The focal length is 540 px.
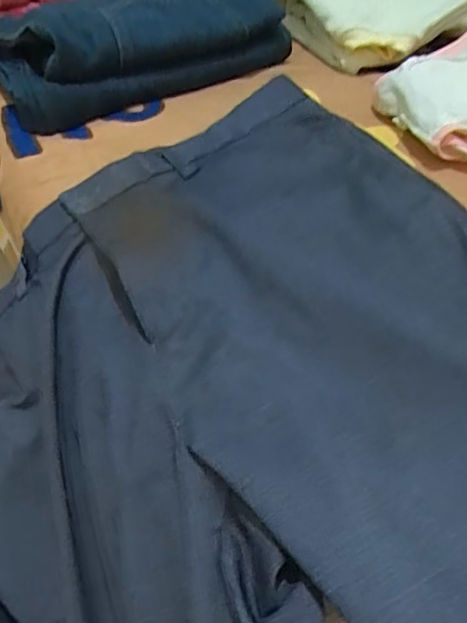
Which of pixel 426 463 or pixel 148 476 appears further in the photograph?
pixel 148 476

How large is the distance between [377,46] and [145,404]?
0.490 metres

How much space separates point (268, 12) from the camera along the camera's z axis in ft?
1.925

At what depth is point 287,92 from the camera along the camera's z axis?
513 millimetres

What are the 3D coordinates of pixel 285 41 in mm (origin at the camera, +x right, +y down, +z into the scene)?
(60, -312, 612)

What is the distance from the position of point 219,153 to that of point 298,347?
214 millimetres

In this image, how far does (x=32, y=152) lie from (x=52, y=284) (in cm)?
16.3

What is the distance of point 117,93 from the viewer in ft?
1.796

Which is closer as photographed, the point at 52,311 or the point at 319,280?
the point at 319,280

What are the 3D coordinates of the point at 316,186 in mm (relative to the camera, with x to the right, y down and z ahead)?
(69, -104, 443)

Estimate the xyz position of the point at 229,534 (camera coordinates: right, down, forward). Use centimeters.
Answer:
(-0.2, 12.2, 29.9)

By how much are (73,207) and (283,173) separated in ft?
0.584

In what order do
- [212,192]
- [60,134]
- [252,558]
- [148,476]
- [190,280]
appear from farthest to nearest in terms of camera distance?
[60,134] > [212,192] > [190,280] > [148,476] > [252,558]

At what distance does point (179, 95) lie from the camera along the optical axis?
582 mm

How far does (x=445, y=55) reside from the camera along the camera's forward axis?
22.44 inches

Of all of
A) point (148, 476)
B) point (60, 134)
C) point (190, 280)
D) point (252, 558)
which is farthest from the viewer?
point (60, 134)

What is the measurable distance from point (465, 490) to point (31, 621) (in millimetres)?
326

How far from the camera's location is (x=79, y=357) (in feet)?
1.315

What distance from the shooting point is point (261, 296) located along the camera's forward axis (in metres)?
0.375

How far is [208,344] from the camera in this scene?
351 mm

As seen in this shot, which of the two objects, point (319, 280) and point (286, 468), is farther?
point (319, 280)

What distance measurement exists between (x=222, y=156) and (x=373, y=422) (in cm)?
27.2

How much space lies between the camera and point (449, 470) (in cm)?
29.6
